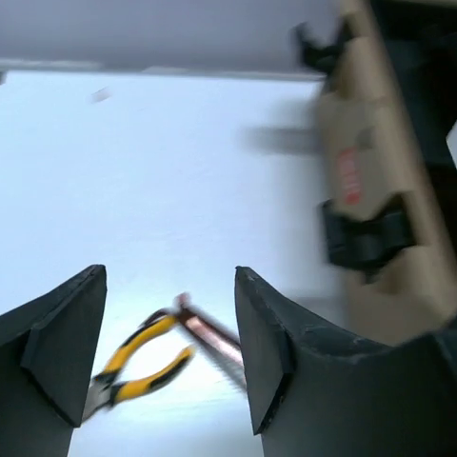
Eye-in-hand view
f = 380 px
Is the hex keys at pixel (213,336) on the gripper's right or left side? Right.
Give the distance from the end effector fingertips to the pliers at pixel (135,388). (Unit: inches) 9.8 in.
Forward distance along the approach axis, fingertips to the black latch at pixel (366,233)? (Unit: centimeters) 11.4 cm.
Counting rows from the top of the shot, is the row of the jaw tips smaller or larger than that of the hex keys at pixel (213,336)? Smaller.
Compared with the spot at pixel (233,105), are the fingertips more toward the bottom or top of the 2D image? Bottom.
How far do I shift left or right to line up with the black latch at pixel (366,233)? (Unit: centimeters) 15.7 cm to the right.
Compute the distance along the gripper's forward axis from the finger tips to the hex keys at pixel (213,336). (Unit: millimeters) 83 mm.
